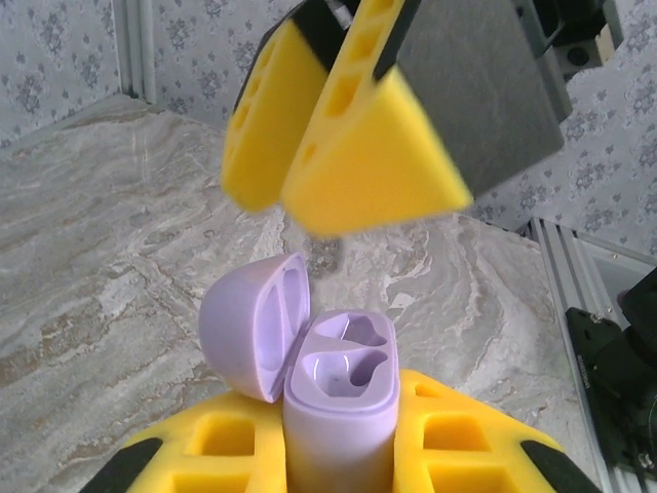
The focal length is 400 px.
> Out of the surface at 357,447 and the surface at 126,392, which is closer in? Answer in a sentence.
Of the two, the surface at 357,447 and the surface at 126,392, the one nearest the camera is the surface at 357,447.
> what depth is the surface at 390,65 at
Answer in a sentence.
The distance between the lens and the surface at 390,65 is 7.4 cm.
> For this image, determine the depth of the surface at 554,30. Answer in a sentence.
The z-distance from the camera to the surface at 554,30 is 9.9 cm.
> Tell me the distance from the camera to the surface at 323,383. Answer in a sentence.
In this image, the depth of the surface at 323,383 is roughly 7.4 cm.
